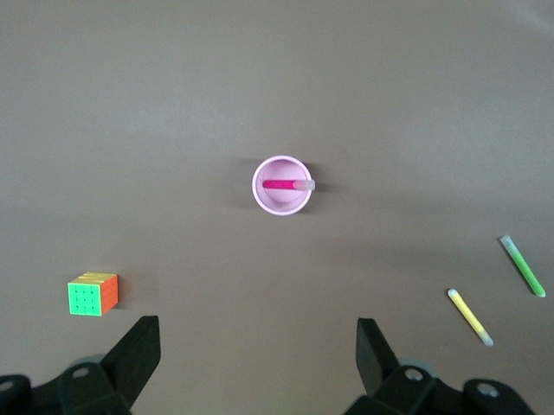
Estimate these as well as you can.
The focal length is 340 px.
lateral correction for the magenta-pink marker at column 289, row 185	right by 2.6 cm
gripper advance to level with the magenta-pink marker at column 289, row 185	37.5 cm
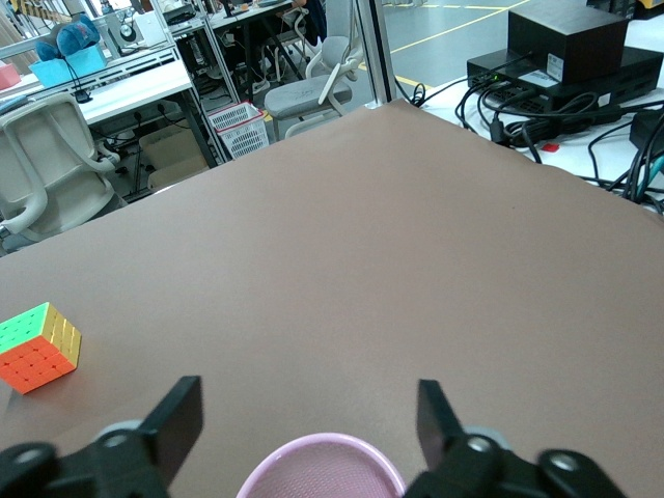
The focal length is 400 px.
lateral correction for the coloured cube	left by 29.5 cm
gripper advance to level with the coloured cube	24.4 cm
